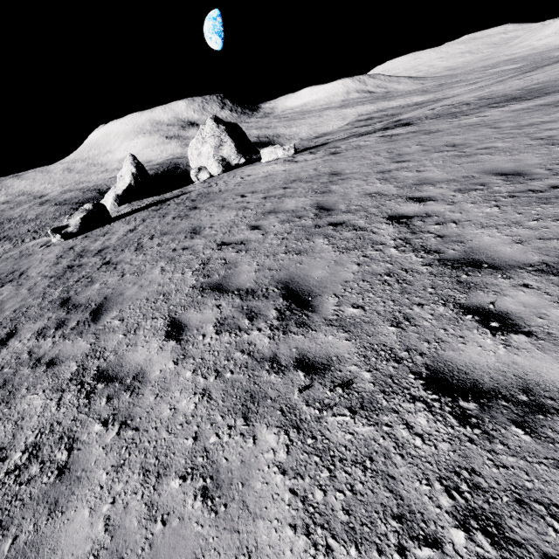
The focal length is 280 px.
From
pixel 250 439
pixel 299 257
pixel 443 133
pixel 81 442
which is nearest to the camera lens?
pixel 250 439

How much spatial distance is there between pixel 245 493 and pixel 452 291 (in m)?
3.17

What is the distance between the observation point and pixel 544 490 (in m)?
1.76

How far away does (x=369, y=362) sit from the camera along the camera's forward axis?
291 centimetres

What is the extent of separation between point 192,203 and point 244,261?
375 inches

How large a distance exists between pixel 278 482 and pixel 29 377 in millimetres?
4284

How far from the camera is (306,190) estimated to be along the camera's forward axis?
31.7 ft

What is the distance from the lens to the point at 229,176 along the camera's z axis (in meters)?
21.0

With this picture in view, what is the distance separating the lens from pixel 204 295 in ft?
16.5

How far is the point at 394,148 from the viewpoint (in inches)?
469

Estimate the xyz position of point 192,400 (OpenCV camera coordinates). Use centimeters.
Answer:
(-95, 132, 306)

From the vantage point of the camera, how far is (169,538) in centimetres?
203

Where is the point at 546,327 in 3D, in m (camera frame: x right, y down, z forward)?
(2.62, 0.47, 2.74)

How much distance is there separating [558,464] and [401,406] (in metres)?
0.99

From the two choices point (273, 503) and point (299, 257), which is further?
point (299, 257)

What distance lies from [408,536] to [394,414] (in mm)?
815

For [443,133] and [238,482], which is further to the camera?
[443,133]

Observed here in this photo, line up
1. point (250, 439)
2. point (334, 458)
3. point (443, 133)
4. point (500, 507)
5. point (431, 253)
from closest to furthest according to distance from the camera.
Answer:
point (500, 507) → point (334, 458) → point (250, 439) → point (431, 253) → point (443, 133)

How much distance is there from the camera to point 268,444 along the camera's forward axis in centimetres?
245

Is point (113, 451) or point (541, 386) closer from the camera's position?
point (541, 386)

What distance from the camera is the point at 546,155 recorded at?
21.6 feet

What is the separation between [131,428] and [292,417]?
1.73 metres

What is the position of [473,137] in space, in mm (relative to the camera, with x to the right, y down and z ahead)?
(6839, -4995, 9836)
